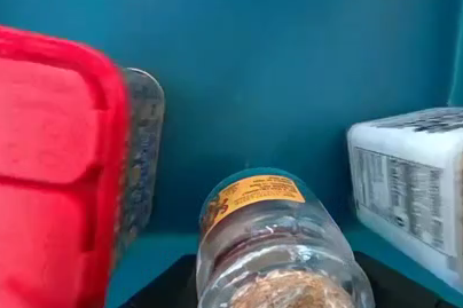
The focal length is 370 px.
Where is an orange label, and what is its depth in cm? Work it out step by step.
Position in the image: (259, 188)
Edge pixels: (205, 213), (294, 183)
Size in the image = √((294 - 205)² + (213 - 183)²) = 94 px
Real size ≈ 2.7 cm
Depth = focal length · real size / size in the image = 370 · 2.7 / 94 = 10.6 cm
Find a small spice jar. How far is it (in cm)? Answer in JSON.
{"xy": [287, 305], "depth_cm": 6.9}
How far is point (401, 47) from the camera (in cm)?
14.9
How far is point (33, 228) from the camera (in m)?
0.070
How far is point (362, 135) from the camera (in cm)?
12.9
